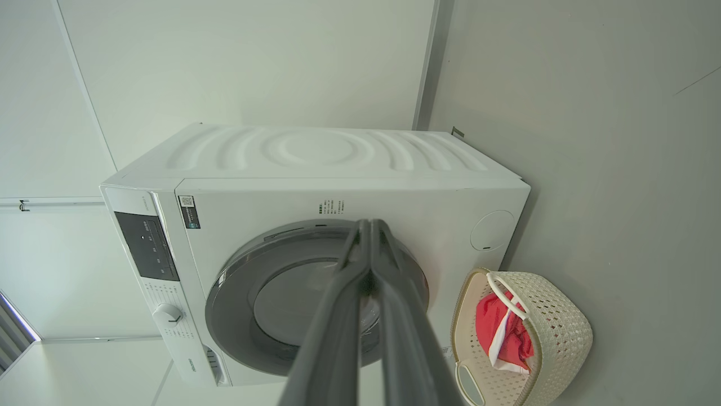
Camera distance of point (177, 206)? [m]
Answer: 0.404m
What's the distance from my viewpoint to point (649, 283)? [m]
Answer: 0.369m
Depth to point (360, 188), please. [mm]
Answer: 455mm
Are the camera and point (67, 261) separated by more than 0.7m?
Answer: yes
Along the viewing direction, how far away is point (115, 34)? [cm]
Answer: 74.9cm
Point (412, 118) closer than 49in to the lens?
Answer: yes
